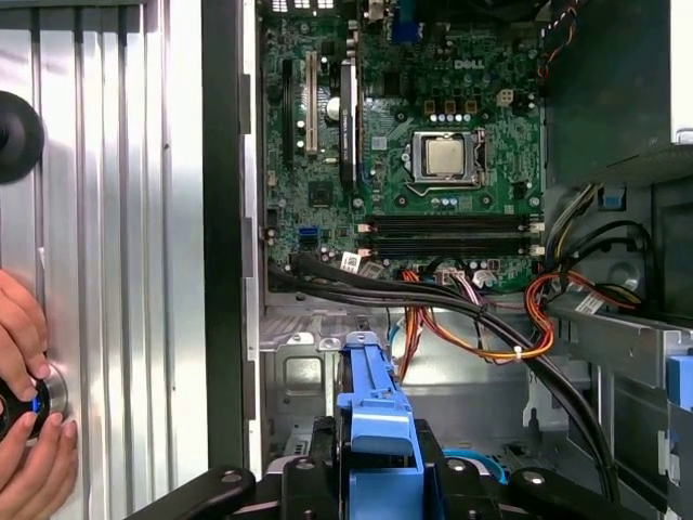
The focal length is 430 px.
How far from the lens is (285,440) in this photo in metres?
0.393

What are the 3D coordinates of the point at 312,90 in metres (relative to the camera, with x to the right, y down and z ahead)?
(-0.030, -0.152, 0.371)

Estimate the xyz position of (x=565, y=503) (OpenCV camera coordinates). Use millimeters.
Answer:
(48, 53, 94)

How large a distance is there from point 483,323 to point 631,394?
0.337 feet

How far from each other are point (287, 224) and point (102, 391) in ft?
0.783

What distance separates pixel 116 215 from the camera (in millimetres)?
399

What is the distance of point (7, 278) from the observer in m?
0.382

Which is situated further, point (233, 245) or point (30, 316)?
point (30, 316)

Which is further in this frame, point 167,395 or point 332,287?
point 167,395

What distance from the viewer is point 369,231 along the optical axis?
1.212 feet

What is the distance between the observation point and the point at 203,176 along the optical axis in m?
0.222

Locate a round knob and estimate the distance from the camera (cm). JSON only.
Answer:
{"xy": [44, 399], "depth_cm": 38.0}

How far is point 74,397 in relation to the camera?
402 mm

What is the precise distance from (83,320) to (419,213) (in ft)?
1.076

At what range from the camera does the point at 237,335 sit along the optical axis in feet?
0.731

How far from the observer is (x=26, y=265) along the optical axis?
39.8cm

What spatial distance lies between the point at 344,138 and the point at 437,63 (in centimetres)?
14.0

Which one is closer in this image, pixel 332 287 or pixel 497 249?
pixel 332 287
